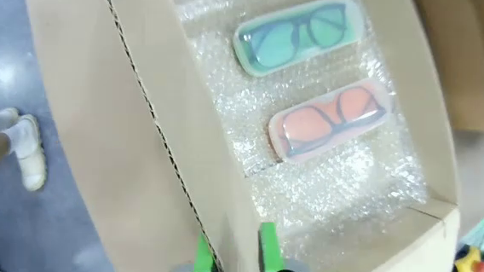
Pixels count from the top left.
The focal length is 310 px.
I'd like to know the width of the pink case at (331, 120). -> 6.2 cm
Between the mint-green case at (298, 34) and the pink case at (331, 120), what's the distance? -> 11.0 cm
